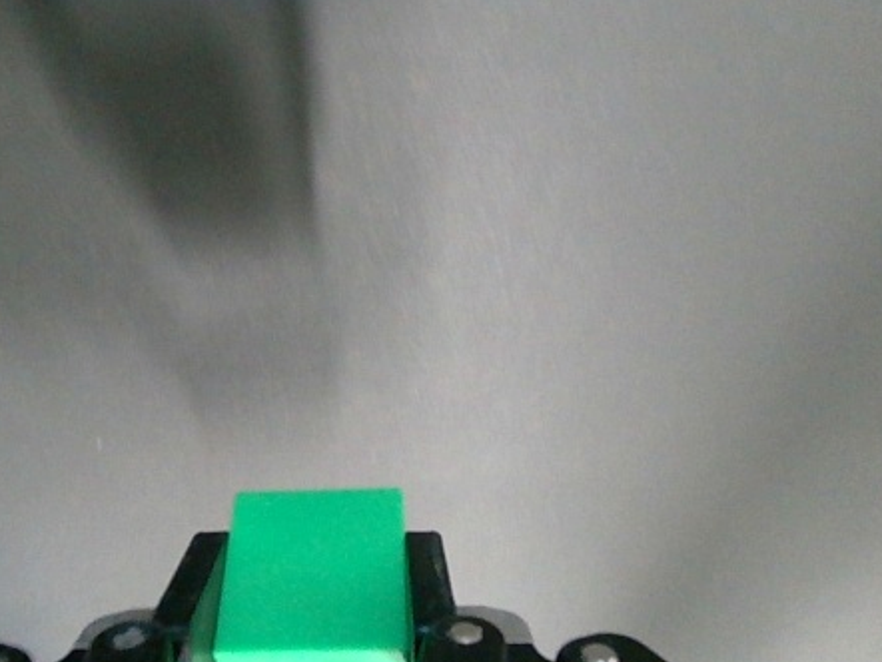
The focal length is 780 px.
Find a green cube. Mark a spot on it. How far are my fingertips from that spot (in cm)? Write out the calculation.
Where the fingertips would meet: pixel (318, 609), depth ≈ 16.4 cm
Green cube: pixel (314, 607), depth ≈ 13.6 cm
Forward = object depth − fingertip depth = 13.6 − 16.4 = -2.8 cm
Right of the fingertips ≈ 0.1 cm
Down from the fingertips ≈ -1.1 cm
Distance = √(forward² + right² + down²) = √((-2.8)² + 0.1² + (-1.1)²) = 3.0 cm
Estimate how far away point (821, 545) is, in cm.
34.2
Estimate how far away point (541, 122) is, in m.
0.17
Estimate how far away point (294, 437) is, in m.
0.25
